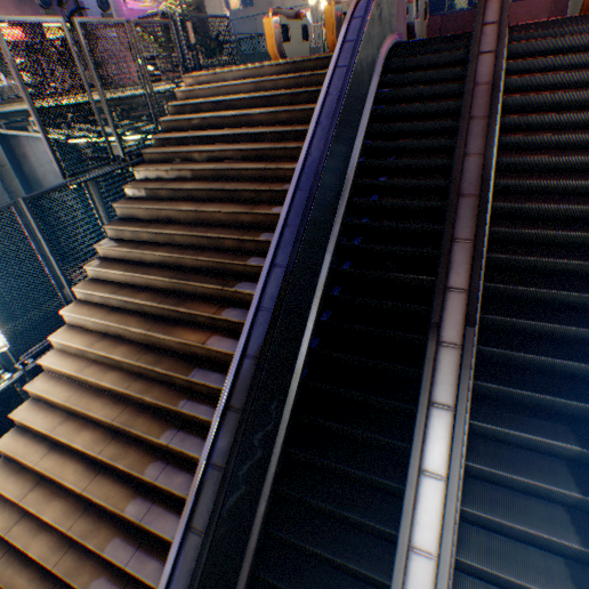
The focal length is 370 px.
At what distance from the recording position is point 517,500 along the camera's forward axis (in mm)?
3742

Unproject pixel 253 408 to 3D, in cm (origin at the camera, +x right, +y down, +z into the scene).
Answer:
(-42, 116, 384)

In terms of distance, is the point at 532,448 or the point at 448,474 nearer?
the point at 448,474

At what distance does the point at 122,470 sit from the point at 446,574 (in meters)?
4.03

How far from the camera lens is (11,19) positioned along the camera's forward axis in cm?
520

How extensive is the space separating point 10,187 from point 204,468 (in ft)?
41.2

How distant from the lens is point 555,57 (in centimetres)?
525

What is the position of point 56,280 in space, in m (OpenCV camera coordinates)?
(-4.15, -0.27, 6.42)

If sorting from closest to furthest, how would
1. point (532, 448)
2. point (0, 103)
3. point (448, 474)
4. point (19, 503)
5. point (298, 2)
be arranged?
point (448, 474) < point (532, 448) < point (19, 503) < point (0, 103) < point (298, 2)

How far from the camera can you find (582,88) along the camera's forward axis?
16.6 feet

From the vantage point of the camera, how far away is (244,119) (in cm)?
675

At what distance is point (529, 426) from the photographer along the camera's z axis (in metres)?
3.88

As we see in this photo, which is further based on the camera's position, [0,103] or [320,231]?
[0,103]

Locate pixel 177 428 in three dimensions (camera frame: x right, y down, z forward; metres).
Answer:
(-1.53, 1.74, 4.92)

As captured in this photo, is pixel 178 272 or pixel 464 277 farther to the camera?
pixel 178 272

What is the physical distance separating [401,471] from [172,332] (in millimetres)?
3491

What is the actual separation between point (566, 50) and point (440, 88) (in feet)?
6.09

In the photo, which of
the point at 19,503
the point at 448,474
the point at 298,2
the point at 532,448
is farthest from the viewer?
the point at 298,2

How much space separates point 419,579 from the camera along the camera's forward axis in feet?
9.56

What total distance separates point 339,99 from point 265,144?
172 centimetres

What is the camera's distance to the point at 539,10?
15.5 meters

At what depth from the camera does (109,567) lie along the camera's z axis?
4.63 m

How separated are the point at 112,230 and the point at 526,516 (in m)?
7.27
